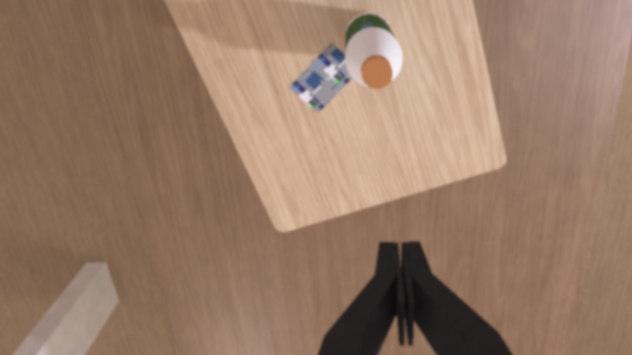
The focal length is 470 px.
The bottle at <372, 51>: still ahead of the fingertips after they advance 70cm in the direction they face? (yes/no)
No.

